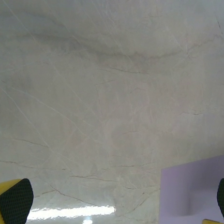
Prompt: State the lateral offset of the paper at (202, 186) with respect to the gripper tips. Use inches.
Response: Right: 4.2 in.

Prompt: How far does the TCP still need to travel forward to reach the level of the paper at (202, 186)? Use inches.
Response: 4.6 in.

